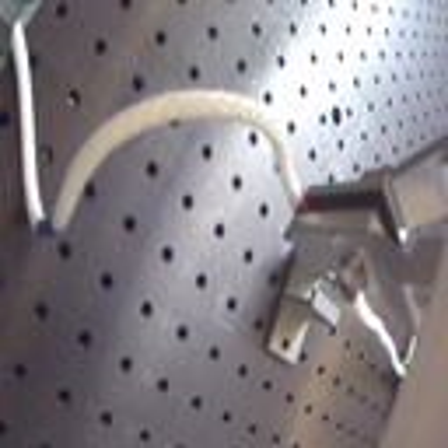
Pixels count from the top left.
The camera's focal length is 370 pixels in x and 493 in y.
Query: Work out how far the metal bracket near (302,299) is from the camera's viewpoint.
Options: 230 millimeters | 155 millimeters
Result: 230 millimeters
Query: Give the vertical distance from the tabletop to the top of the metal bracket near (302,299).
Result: 29 millimeters
